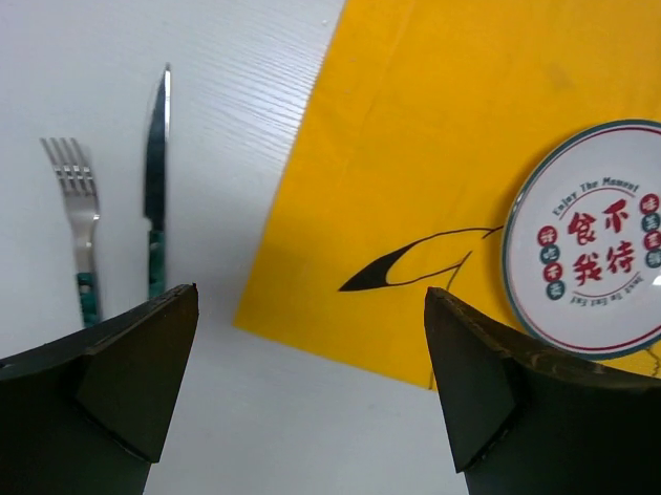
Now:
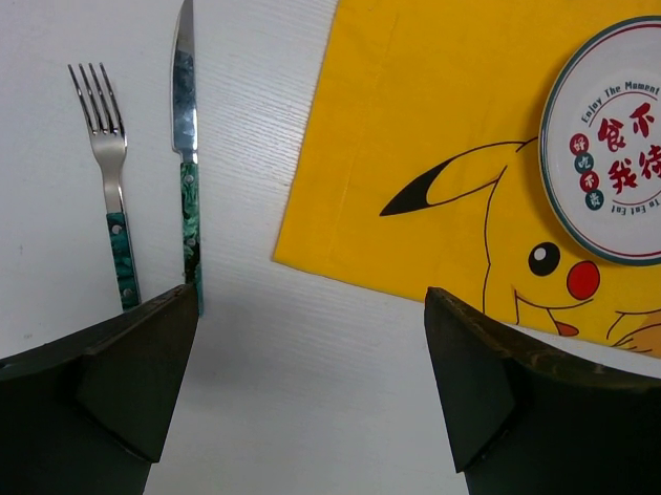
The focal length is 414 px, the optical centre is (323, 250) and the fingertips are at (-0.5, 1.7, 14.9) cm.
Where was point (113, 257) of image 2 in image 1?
[82, 314]
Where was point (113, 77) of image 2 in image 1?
[87, 151]
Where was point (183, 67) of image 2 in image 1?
[156, 139]
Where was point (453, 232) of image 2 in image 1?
[410, 310]
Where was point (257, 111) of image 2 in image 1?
[226, 187]
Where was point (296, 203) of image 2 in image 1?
[257, 276]
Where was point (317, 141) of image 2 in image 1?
[283, 217]
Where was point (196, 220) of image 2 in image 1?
[161, 284]
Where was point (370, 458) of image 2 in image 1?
out of view
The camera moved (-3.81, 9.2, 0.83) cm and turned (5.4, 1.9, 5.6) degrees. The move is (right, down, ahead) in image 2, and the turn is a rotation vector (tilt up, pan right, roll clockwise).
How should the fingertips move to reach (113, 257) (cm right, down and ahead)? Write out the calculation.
Same point in image 1: (82, 314)
Lens distortion: small
With the camera's turn undone = (82, 314) rotated by (-5.4, -1.9, -5.6) degrees = (67, 381)
Disparity in y = 381 − 257 = 124 px
Pixels from centre = 381 − 250 = 131 px
Depth = (focal length × move down − pixels from centre × move ahead) / disparity = (414 × 9.2 − 131 × 0.83) / 124 = (3808.8 − 108.73) / 124 = 3700.07 / 124 = 29.8 cm
Right of the camera ≈ -15.3 cm
Down from the camera ≈ 0.5 cm
Offset = (right, down, depth) − fingertips = (-15.3, 0.5, 29.8) − (-0.5, 1.7, 14.9) = (-14.8, -1.2, 14.9) cm
Would closing now pinch that exact spot? no
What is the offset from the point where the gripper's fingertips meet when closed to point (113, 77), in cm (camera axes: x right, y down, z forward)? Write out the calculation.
Same point in image 1: (87, 151)
Lens distortion: small
With the camera's turn undone = (87, 151) rotated by (-5.4, -1.9, -5.6) degrees = (66, 214)
Disparity in y = 214 − 77 = 137 px
Pixels from centre = 214 − 250 = -36 px
Depth = (focal length × move down − pixels from centre × move ahead) / disparity = (414 × 9.2 − (-36) × 0.83) / 137 = (3808.8 − (-29.88)) / 137 = 3838.68 / 137 = 28.0 cm
Right of the camera ≈ -14.4 cm
Down from the camera ≈ -11.9 cm
Offset = (right, down, depth) − fingertips = (-14.4, -11.9, 28.0) − (-0.5, 1.7, 14.9) = (-13.9, -13.6, 13.1) cm
Would closing now pinch that exact spot? no
